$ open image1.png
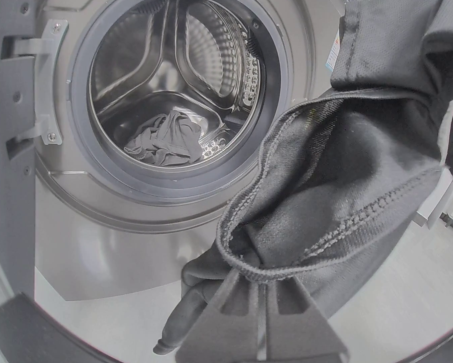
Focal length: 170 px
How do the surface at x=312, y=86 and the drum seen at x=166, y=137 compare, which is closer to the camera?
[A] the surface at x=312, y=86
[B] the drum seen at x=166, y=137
[A] the surface at x=312, y=86
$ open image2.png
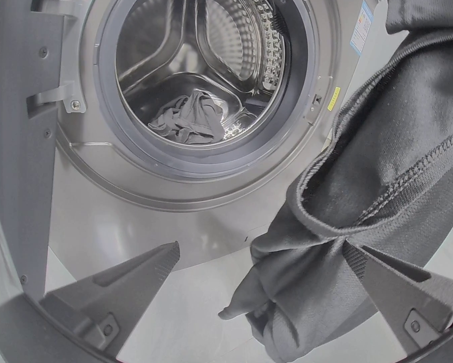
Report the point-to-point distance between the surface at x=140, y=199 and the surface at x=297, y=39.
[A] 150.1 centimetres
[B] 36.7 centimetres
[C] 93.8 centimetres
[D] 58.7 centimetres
[B] 36.7 centimetres
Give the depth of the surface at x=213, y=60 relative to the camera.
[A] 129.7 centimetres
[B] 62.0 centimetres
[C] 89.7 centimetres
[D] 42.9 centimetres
[D] 42.9 centimetres
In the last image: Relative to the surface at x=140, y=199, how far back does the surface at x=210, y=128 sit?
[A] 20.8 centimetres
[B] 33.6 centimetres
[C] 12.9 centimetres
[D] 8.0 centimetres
[C] 12.9 centimetres
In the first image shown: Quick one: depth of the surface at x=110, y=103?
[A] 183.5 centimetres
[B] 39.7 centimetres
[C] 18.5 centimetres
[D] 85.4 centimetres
[B] 39.7 centimetres
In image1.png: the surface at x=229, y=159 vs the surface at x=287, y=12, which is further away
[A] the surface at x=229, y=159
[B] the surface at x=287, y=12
[A] the surface at x=229, y=159
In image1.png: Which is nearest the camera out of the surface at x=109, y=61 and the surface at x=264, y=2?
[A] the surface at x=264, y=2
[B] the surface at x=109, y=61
[A] the surface at x=264, y=2
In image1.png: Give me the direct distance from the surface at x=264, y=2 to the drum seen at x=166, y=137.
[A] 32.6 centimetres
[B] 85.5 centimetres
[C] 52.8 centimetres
[A] 32.6 centimetres
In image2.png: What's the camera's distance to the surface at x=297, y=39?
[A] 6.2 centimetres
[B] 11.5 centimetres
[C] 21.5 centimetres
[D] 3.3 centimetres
[C] 21.5 centimetres
